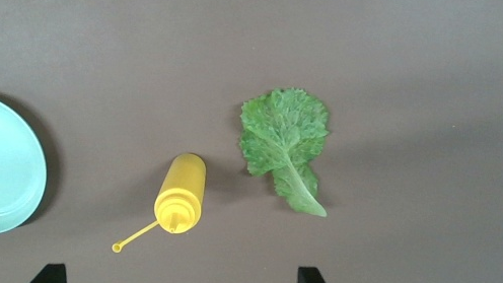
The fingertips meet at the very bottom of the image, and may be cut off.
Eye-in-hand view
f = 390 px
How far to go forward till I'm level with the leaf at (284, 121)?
13.2 inches.
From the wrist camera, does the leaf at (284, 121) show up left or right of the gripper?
Hmm, right.
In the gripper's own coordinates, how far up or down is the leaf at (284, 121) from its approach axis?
Go 1.4 inches up.
